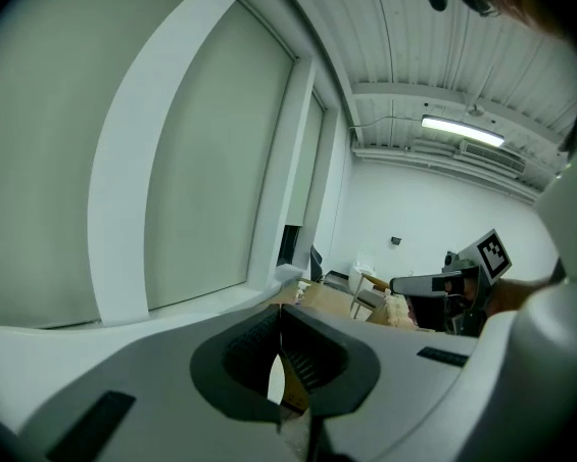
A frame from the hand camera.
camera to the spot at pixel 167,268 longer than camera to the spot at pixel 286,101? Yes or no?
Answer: No
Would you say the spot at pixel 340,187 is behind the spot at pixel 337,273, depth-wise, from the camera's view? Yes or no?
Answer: No
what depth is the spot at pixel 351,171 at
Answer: 9.9 ft
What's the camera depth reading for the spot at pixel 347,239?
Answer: 10.3 ft
